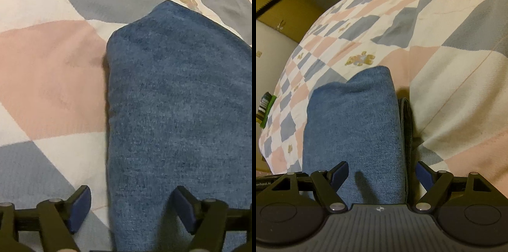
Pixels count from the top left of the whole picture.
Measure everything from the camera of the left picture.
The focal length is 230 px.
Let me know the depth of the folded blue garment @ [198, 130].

17.6 cm

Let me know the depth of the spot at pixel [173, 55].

18.7 cm

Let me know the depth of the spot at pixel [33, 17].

19.9 cm

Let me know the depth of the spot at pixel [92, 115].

19.0 cm

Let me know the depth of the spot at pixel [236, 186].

17.7 cm

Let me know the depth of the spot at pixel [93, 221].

16.1 cm

